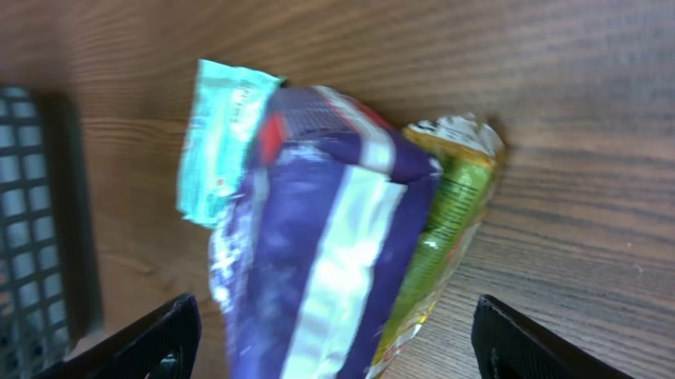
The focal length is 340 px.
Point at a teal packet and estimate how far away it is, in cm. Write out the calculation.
Position in the image: (235, 90)
Edges: (210, 227), (242, 67)
Apparent size = √((242 - 210)² + (227 - 67)²) = 163 px
Physical size ≈ 11.9 cm
Depth = focal length × physical size / apparent size = 340 × 11.9 / 163 = 24.8 cm
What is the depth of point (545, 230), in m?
0.163
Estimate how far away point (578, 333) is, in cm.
16.3
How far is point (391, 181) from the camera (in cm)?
10.3
